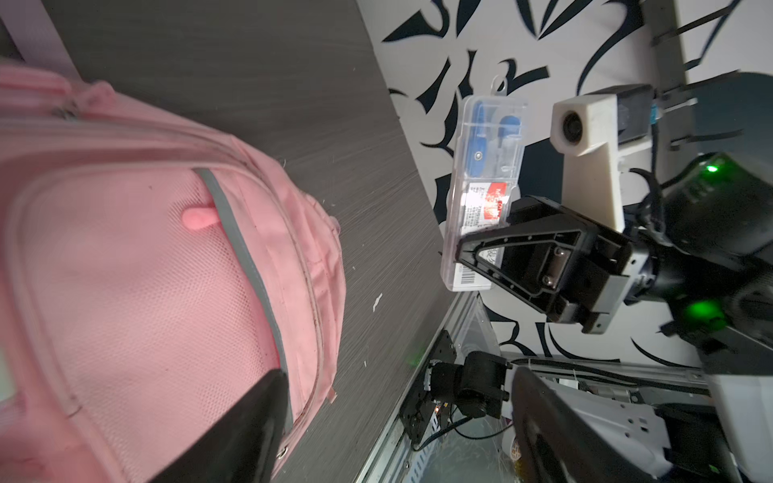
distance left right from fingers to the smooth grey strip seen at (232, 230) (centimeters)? 11.7 centimeters to the left
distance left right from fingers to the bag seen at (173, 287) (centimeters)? 13.8 centimeters to the left
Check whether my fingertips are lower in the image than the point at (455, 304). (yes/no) yes
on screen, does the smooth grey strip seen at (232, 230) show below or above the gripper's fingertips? above
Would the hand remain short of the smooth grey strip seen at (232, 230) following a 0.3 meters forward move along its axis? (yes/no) no
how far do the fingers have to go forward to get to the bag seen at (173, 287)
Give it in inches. 3.0 inches
